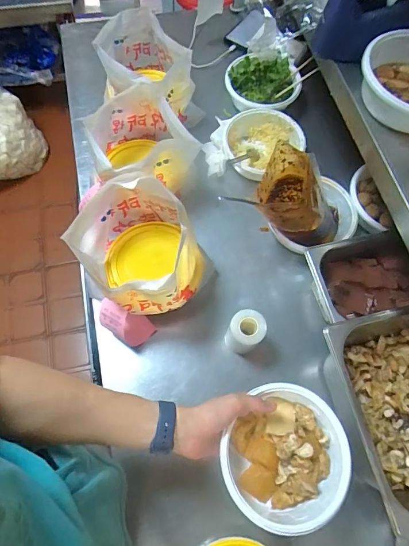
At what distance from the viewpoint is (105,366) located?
0.63m

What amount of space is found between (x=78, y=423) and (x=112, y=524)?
5.06 inches

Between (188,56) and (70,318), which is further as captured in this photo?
(70,318)

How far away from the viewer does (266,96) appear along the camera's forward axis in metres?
0.83

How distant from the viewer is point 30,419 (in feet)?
1.23

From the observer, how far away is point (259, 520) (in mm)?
438

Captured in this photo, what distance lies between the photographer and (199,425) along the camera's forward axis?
447 mm

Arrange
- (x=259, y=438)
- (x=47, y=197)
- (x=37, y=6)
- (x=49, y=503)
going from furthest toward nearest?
1. (x=47, y=197)
2. (x=37, y=6)
3. (x=259, y=438)
4. (x=49, y=503)

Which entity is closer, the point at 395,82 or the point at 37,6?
the point at 395,82

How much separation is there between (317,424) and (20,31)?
1.91 m

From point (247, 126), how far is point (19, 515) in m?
0.78

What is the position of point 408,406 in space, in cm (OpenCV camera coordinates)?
(33.4, 21.7, 60.0)

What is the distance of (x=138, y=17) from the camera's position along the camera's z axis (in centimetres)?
76.0

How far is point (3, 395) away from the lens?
360 millimetres

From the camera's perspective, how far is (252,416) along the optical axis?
1.687 ft

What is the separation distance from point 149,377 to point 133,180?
1.077 ft

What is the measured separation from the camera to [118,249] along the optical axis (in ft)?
2.17

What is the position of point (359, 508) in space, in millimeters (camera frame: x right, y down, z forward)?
(245, 371, 579)

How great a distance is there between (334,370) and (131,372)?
0.34 metres

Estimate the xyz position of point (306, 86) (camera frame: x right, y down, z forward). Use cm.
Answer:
(23.3, -42.6, 84.0)

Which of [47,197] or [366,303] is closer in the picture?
[366,303]

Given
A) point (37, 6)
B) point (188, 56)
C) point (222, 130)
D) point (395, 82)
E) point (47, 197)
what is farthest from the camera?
point (47, 197)

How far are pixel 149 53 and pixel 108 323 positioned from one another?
615mm
